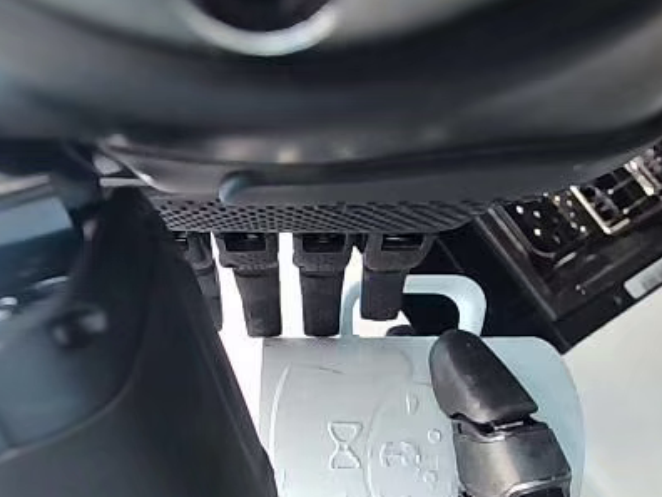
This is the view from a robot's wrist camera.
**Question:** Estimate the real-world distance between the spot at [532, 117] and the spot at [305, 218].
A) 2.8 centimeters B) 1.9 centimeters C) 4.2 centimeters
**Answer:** C) 4.2 centimeters

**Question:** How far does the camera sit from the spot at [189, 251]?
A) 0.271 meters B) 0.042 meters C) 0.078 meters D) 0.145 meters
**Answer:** D) 0.145 meters

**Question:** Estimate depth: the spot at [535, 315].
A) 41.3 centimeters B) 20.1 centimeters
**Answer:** A) 41.3 centimeters

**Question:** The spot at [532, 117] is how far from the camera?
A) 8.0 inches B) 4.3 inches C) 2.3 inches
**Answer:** C) 2.3 inches

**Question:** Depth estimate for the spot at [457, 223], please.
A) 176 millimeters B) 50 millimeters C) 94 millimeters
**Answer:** C) 94 millimeters

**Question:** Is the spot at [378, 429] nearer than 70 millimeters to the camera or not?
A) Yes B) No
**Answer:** B) No

